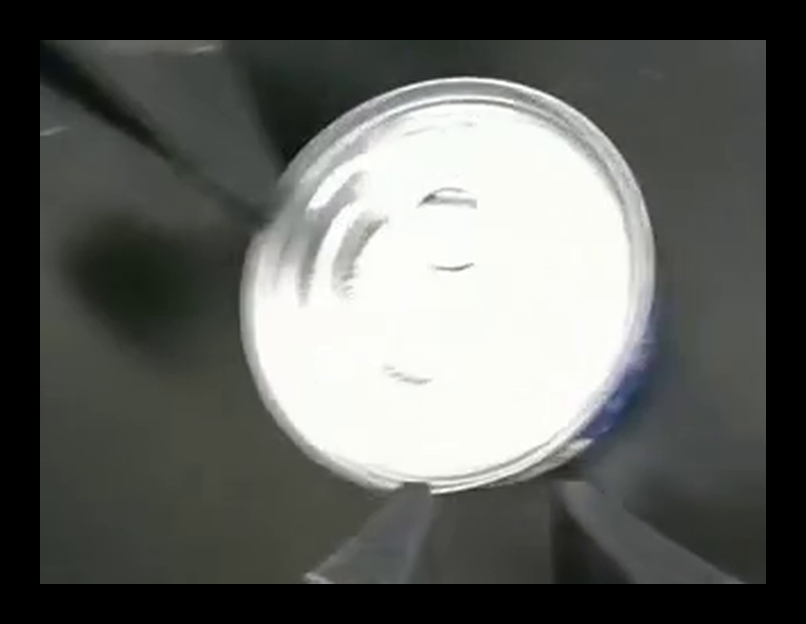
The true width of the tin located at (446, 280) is 8.4 cm.
